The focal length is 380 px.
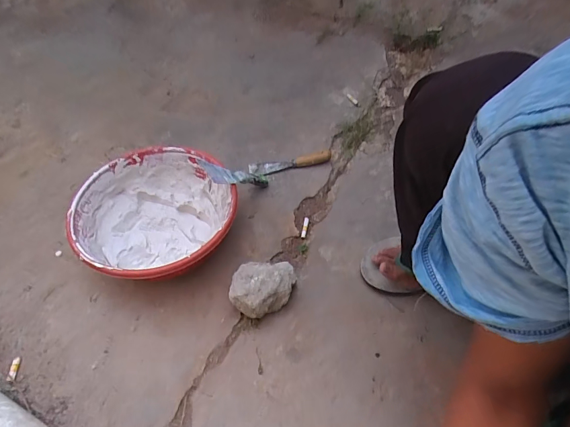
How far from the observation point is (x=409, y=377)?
1.781 feet

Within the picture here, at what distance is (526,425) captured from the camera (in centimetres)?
31.8

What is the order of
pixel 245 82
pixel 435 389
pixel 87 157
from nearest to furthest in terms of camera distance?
pixel 435 389 < pixel 87 157 < pixel 245 82

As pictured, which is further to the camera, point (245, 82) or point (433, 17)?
point (433, 17)

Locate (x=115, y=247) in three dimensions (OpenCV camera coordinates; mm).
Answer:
(-288, 58, 646)

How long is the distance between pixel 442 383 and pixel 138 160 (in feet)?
2.025

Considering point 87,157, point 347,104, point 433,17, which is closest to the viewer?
point 87,157

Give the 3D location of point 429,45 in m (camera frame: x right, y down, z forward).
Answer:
(0.416, -0.483, 1.084)

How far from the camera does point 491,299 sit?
26.9cm

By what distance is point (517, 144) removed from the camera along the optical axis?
0.664 feet

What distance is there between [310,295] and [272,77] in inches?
27.14

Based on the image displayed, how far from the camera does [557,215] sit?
20.4 centimetres

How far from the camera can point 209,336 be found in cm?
58.4

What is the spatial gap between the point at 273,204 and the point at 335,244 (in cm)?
14.3

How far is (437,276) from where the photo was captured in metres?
0.302

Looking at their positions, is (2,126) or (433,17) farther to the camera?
(433,17)

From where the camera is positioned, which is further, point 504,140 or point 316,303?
point 316,303

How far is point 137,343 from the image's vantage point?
575 millimetres

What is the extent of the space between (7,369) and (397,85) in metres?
0.999

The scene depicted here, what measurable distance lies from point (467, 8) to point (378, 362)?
3.882ft

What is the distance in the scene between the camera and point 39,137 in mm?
855

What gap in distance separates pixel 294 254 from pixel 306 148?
0.924ft

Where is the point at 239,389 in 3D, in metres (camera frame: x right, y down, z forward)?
(-0.064, 0.249, 0.537)
